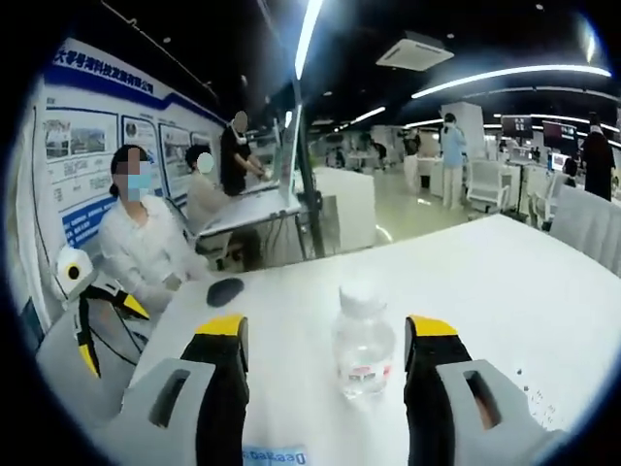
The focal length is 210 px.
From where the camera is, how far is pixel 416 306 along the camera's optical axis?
319mm

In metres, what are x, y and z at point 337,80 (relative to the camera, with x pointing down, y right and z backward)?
(-3.047, 0.311, -3.460)

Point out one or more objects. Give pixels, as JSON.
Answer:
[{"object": "water bottle", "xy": [364, 340]}, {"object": "white bench", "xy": [505, 282]}]

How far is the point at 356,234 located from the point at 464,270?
1.72 meters

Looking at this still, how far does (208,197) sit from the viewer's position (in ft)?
4.49

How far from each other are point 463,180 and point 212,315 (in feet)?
12.47

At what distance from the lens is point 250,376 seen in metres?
0.23

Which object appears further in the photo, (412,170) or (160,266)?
(412,170)

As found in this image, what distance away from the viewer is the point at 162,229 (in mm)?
720

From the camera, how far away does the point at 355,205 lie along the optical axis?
196.9 cm

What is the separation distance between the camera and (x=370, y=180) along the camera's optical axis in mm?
1909

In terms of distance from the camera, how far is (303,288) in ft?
1.39

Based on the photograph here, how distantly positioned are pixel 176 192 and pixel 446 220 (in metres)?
3.93

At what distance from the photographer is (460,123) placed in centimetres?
308.7

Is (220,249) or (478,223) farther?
(220,249)

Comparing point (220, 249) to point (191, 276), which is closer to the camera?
point (191, 276)

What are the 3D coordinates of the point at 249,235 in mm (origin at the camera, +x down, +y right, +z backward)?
(71, -610, -1659)

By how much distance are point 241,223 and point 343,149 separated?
4884 mm
